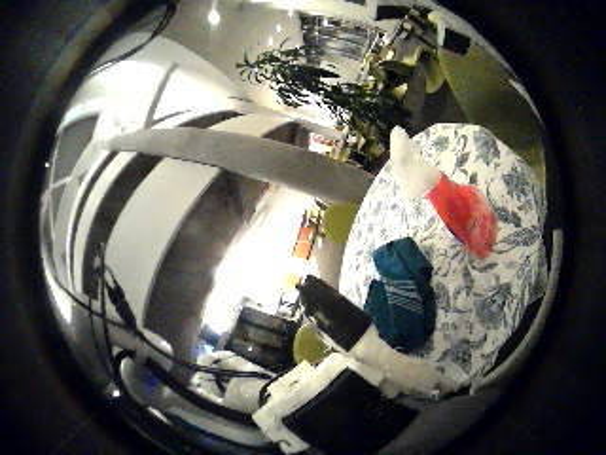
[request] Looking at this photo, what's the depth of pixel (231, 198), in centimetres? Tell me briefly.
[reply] From the viewpoint of this photo, pixel (231, 198) is 242.3 centimetres away.
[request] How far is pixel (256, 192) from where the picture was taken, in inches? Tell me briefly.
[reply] In this image, the depth of pixel (256, 192) is roughly 123.9 inches.
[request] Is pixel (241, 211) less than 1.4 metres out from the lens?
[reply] No
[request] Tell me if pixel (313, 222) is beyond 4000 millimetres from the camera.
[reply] Yes
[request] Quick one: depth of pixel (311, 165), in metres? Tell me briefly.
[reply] The distance between the lens and pixel (311, 165) is 1.808 metres.
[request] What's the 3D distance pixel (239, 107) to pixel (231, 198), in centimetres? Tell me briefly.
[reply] The vector from pixel (239, 107) to pixel (231, 198) has a length of 439.9 centimetres.
